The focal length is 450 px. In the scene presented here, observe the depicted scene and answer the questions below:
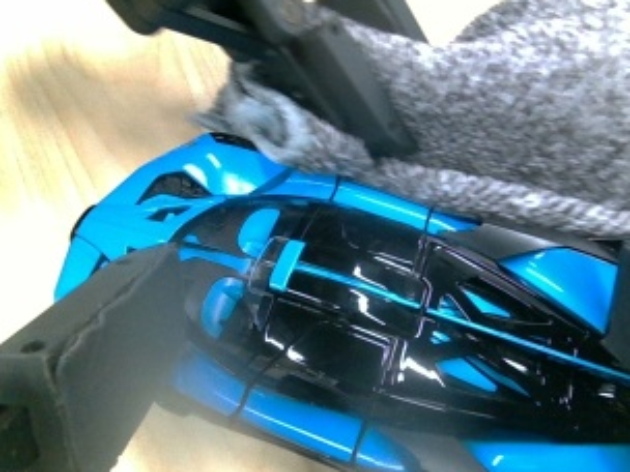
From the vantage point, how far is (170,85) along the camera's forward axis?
165 mm

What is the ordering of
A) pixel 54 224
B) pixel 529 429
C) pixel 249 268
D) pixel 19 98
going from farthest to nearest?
pixel 19 98
pixel 54 224
pixel 249 268
pixel 529 429

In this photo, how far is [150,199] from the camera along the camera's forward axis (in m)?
0.108

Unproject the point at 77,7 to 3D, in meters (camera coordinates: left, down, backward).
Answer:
(0.094, -0.092, -0.188)

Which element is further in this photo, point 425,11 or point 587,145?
point 425,11

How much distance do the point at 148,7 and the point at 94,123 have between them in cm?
8.2

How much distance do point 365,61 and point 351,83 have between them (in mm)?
11

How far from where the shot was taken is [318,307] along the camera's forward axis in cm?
9.5

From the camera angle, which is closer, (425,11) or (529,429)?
(529,429)

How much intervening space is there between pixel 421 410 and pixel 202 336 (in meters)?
0.045

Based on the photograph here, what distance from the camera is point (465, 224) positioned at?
0.330 ft

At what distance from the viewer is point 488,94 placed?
0.103m

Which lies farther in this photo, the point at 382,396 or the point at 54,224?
the point at 54,224

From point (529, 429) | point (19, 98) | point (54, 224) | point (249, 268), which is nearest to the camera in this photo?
point (529, 429)

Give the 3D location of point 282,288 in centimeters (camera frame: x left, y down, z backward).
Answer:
(0.7, 1.1, -9.7)

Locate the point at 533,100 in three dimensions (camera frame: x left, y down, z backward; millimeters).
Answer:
(-51, -32, -101)

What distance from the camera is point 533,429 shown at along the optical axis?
81 millimetres

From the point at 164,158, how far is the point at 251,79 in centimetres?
3.1

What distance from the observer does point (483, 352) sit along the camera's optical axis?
86 mm

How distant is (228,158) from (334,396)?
0.065m

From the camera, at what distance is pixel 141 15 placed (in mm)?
91

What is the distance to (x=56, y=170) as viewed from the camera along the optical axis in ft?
0.493

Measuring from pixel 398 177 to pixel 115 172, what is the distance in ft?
0.302
